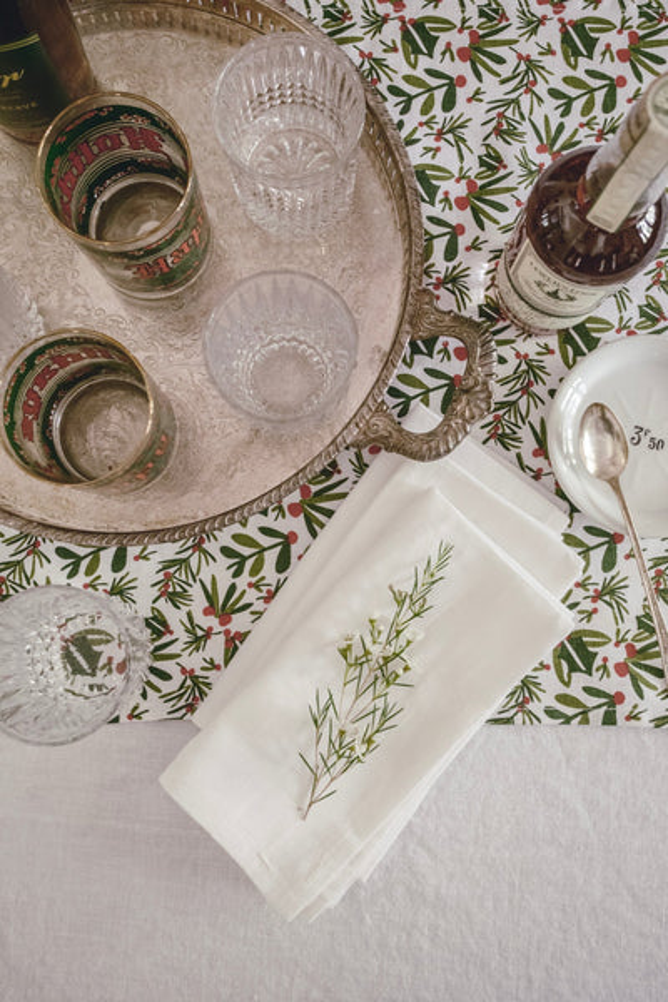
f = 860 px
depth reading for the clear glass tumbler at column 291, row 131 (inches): 20.4
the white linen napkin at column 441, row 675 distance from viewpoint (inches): 19.2
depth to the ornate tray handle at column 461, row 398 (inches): 18.1
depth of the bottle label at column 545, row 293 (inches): 18.1
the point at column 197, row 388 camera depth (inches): 20.0
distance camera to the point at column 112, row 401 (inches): 19.5
